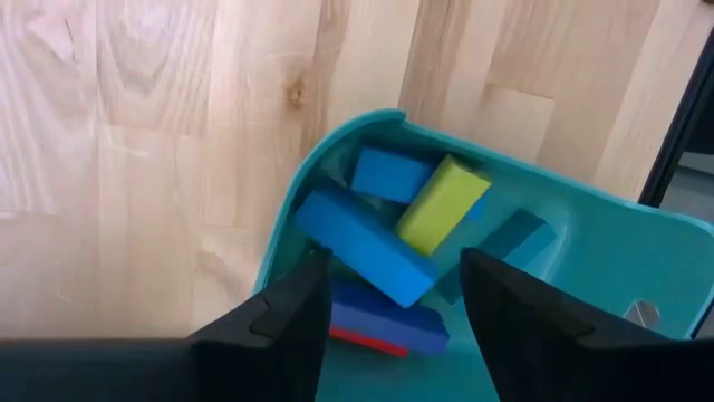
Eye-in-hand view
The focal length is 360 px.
1. How far from the camera would you say the long bars at [363, 246] is?
7.0 in
2. Estimate depth: the surface at [269, 228].
7.9 in
3. Please report the distance between the lens and the surface at [425, 64].
7.5 in
